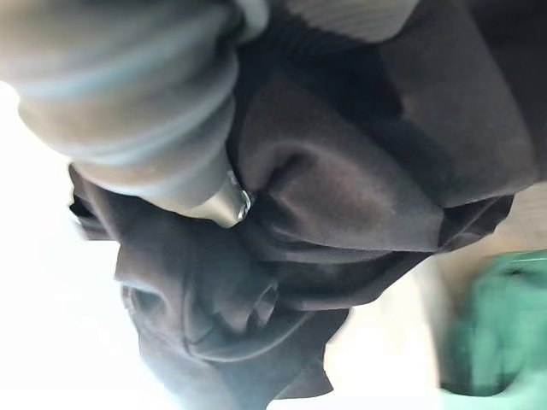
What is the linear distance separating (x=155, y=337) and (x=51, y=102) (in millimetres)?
100

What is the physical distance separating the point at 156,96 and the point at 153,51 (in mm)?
12

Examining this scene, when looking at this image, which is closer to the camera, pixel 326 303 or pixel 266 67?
pixel 266 67

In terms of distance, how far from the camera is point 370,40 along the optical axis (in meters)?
0.07

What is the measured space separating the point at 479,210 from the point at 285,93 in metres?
0.10

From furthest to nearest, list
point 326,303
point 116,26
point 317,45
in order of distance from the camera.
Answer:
point 326,303, point 317,45, point 116,26

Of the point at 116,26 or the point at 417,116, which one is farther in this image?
the point at 417,116

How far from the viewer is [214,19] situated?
6.1 cm

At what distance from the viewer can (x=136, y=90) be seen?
6.3cm

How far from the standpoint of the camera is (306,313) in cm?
14.1

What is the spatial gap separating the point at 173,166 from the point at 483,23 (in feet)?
0.40

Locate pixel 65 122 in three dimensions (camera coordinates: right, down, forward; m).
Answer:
(-0.055, -0.025, 0.069)

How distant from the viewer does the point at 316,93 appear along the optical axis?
0.08 meters

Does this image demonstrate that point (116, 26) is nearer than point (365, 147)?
Yes

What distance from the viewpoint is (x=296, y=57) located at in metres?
0.08

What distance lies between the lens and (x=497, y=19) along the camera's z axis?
95 mm

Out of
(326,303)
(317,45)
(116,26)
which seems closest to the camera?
(116,26)

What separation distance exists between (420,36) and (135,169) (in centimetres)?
9.7

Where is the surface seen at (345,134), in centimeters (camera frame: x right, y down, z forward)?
(2.5, -2.6, 8.3)

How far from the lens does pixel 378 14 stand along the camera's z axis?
6.6cm

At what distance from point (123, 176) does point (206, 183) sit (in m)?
0.03

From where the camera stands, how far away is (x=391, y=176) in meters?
0.09

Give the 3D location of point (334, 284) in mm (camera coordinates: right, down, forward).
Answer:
(36, 37, 135)
